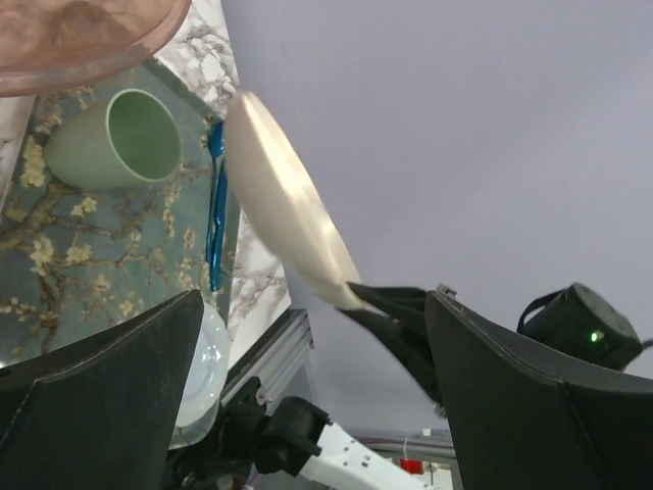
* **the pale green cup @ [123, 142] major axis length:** 11.5 cm
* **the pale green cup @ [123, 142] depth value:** 37.9 cm
